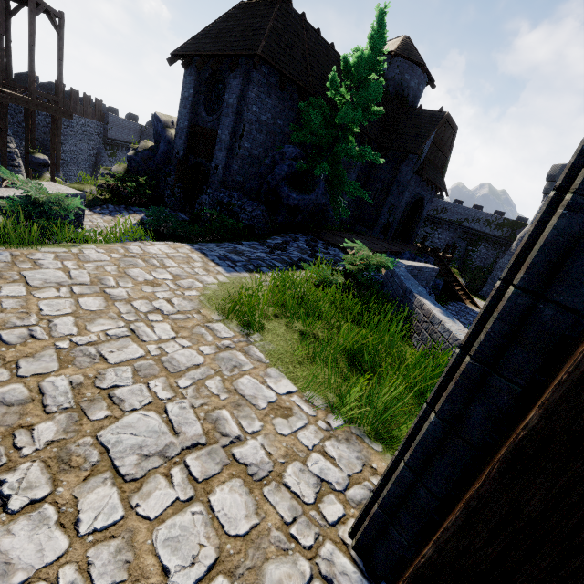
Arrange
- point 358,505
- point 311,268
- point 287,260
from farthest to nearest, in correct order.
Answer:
1. point 287,260
2. point 311,268
3. point 358,505

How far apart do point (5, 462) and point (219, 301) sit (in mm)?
2929

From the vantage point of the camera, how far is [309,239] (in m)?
11.9

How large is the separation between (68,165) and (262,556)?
38538 mm

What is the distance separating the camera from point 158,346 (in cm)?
310

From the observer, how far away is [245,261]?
21.8 feet

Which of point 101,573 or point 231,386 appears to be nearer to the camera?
point 101,573

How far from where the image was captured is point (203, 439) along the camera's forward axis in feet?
7.36

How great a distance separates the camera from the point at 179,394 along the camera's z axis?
101 inches

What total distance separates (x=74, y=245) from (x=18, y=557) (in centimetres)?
468

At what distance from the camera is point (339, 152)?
42.2ft

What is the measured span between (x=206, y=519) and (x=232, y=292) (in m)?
3.47

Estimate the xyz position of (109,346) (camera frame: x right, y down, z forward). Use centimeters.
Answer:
(-178, 53, 285)

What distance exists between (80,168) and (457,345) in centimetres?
3958

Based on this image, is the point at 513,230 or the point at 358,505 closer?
the point at 358,505

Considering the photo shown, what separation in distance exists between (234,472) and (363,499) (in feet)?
3.23

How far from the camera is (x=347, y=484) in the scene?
7.41ft

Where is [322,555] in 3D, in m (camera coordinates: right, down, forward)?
(0.19, 1.59, 1.77)

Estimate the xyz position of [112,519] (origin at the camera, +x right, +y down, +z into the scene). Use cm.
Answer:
(-99, 126, 162)

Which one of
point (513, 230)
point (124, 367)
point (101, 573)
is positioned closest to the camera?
point (101, 573)

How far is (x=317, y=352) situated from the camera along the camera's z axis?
3.75 metres

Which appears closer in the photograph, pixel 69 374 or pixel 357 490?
pixel 357 490

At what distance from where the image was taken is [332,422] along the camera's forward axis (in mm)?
2824
